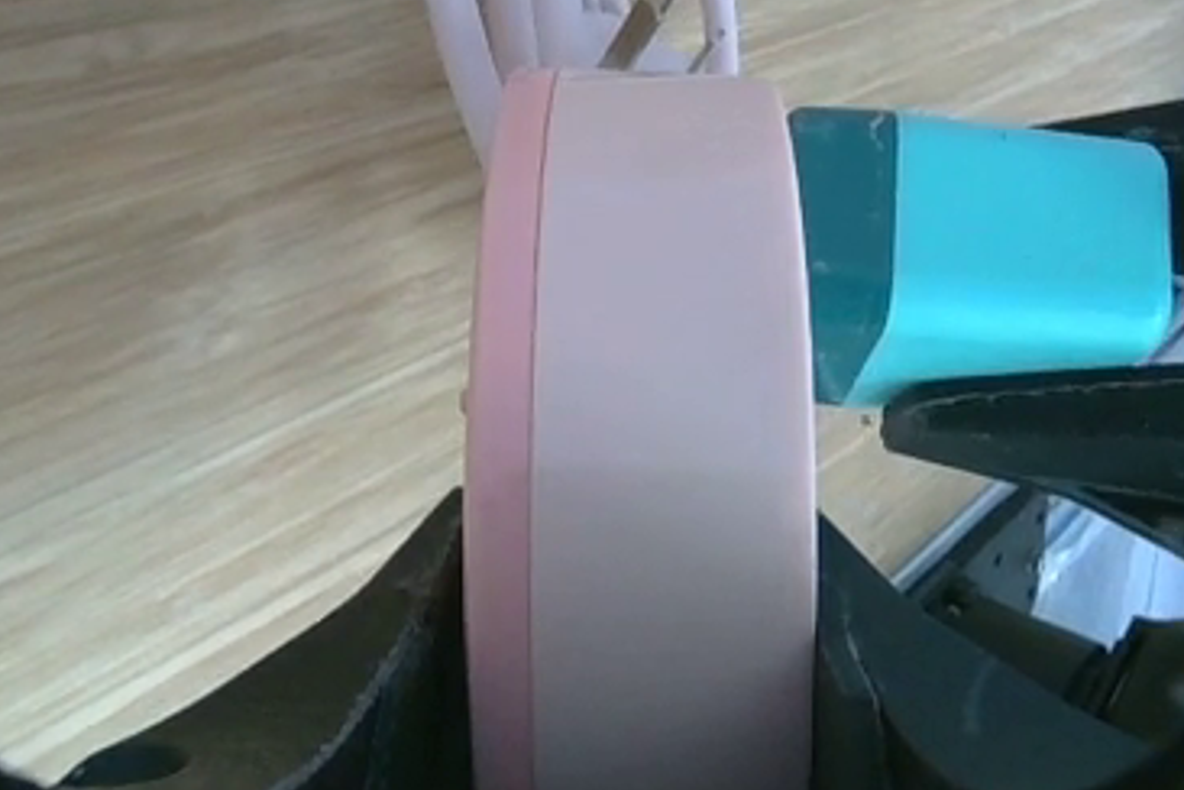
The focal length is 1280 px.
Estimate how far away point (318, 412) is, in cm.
23.8
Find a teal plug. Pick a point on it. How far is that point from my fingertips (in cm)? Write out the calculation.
Where the fingertips would meet: at (631, 525), depth ~ 14.9 cm
Teal plug: at (975, 250), depth ~ 14.0 cm
Ahead = object depth - fingertip depth = 14.0 - 14.9 = -0.9 cm
Right of the fingertips ~ 3.8 cm
Down from the fingertips ~ -3.1 cm
Total distance = sqrt(ahead**2 + right**2 + down**2) = sqrt((-0.9)**2 + 3.8**2 + (-3.1)**2) = 5.0 cm
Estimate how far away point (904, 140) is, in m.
0.14
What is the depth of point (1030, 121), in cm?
46.2
